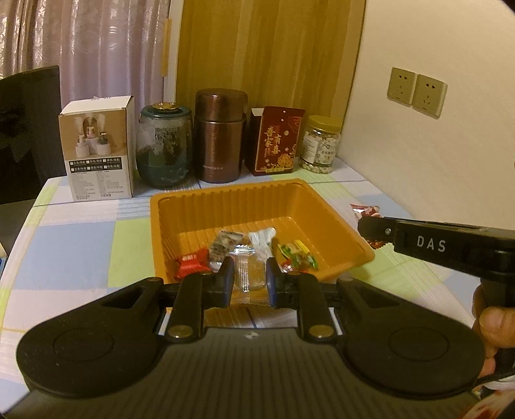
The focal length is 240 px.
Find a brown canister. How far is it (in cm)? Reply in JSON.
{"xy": [220, 135], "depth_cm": 47.8}
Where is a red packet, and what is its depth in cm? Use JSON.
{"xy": [277, 140], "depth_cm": 53.7}
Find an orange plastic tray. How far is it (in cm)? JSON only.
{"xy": [325, 206], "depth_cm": 37.9}
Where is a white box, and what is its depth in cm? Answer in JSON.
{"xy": [98, 148], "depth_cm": 36.1}
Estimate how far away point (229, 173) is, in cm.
53.0
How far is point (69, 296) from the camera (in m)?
0.238
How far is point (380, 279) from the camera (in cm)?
33.9
